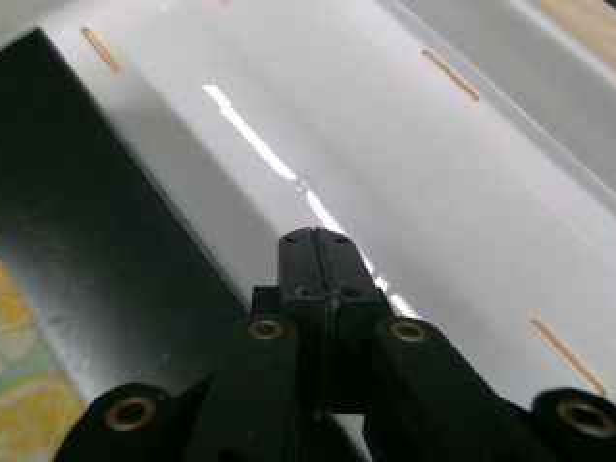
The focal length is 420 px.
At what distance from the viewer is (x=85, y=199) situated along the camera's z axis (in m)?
0.122

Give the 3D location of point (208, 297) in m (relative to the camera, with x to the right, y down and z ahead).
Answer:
(-0.028, 0.019, 0.115)

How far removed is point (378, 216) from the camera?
17.7cm

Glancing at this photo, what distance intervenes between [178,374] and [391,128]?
0.462ft

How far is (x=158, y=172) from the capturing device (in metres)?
0.178

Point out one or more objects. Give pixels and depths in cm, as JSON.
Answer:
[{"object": "white tray floor", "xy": [459, 193], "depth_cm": 18.2}, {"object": "black bar", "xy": [74, 231], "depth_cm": 11.9}]

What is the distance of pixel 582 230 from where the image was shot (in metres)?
0.180

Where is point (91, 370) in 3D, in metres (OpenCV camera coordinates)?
(-0.060, 0.039, 0.110)

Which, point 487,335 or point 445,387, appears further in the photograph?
point 487,335

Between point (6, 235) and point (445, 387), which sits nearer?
point (445, 387)

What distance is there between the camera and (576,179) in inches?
7.34

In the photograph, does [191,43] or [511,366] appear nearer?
[511,366]

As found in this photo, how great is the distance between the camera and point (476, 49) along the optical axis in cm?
19.5

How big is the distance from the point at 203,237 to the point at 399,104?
0.106m

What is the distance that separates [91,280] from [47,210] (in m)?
0.027

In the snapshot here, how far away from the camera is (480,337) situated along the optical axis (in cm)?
16.5

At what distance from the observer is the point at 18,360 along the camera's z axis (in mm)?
128

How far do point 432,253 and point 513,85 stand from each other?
8.5 centimetres
